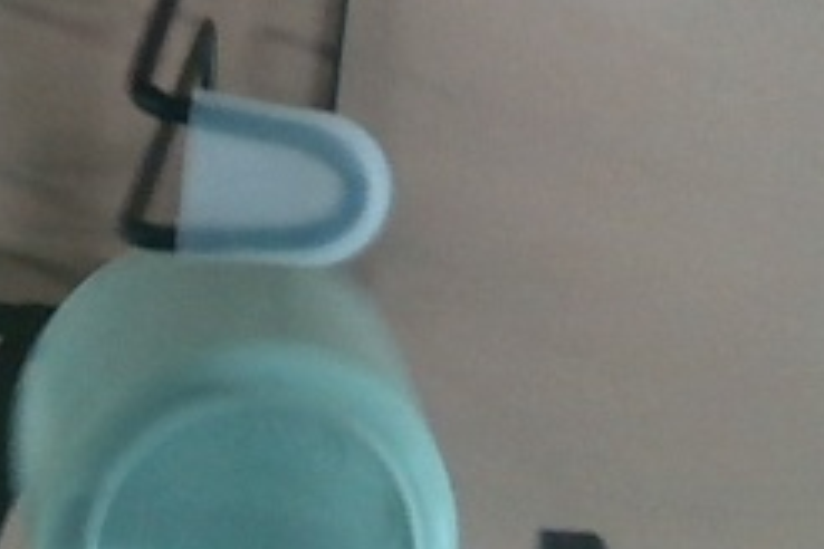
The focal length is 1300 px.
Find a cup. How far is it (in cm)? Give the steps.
Location: (239, 517)
Opposite edges: (35, 548), (435, 452)
Span in pixels = sqrt((435 - 35)^2 + (548 - 452)^2) = 411 px
Physical span ≈ 5.7 cm
Distance = focal length * physical span / span in pixels = 1300 * 5.7 / 411 = 18.0 cm
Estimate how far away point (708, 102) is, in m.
0.303
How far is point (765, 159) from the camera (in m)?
0.307
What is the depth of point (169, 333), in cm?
18.7
